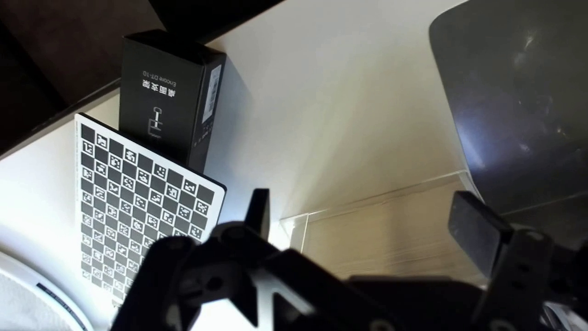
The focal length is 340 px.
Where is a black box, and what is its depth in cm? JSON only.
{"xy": [172, 67], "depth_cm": 33.6}
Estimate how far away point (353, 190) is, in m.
0.452
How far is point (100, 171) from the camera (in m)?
0.409
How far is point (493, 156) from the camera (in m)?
0.404
